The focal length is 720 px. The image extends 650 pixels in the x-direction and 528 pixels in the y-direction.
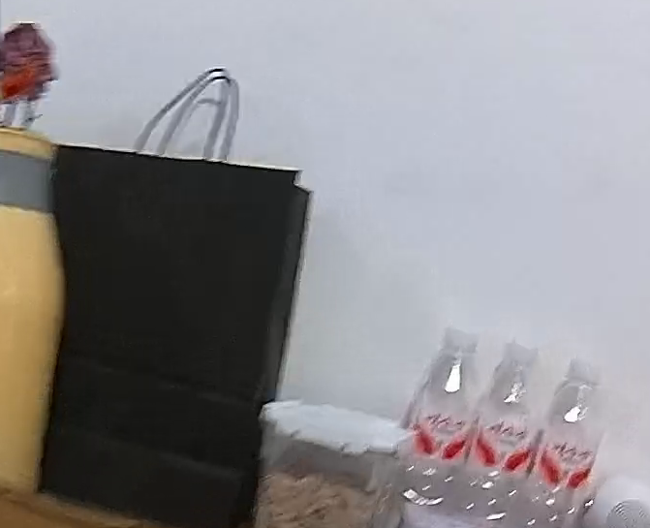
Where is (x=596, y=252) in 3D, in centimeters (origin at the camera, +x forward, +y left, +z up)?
(69.8, -27.5, 2.3)

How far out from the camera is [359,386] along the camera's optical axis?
0.709 metres

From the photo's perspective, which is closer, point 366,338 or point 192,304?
point 192,304

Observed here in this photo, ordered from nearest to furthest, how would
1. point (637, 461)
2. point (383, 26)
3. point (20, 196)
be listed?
1. point (20, 196)
2. point (637, 461)
3. point (383, 26)

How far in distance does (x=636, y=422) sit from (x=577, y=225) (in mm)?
205

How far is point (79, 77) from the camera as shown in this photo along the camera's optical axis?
0.765 meters

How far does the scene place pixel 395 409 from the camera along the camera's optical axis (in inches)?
27.67

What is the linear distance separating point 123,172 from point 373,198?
24.4 cm

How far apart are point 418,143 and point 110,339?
0.358 metres

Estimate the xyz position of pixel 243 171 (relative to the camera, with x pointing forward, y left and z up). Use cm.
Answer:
(62.1, 6.8, 8.0)

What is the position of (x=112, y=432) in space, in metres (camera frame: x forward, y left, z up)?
(0.613, 0.190, -0.149)

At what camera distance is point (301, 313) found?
720 mm

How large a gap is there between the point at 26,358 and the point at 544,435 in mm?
468

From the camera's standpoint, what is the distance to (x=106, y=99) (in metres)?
0.759

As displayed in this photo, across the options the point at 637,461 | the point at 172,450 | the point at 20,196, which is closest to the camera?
the point at 20,196

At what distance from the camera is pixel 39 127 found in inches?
30.07

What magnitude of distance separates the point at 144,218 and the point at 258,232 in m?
0.108

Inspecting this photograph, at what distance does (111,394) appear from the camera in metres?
0.618

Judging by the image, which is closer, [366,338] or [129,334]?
[129,334]

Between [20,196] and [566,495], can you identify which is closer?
[20,196]

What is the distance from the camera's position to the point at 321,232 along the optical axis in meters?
0.725

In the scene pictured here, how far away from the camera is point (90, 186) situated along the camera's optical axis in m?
0.648

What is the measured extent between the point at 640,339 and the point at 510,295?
0.478ft
